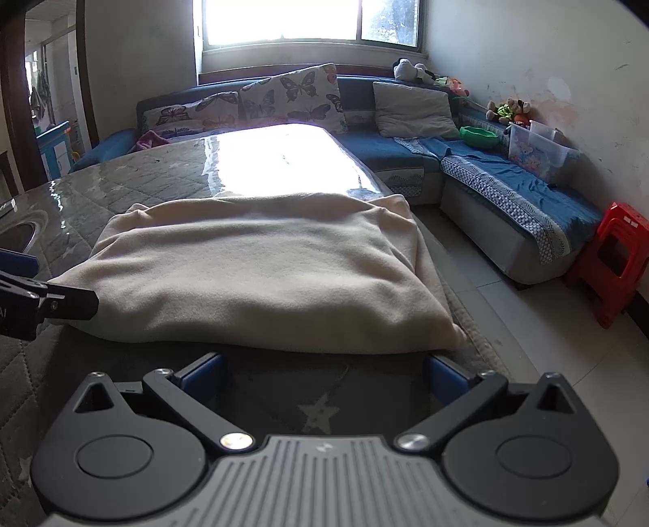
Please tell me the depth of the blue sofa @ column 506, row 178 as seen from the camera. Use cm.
About 123.9 cm from the camera.

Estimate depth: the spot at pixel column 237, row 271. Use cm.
Its depth is about 16.6 cm.

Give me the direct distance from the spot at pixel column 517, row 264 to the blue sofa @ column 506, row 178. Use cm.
I'd say 44.7 cm.

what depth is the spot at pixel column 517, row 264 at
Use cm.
Maybe 113.8 cm.

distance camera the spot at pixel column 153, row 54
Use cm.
127.7 cm.

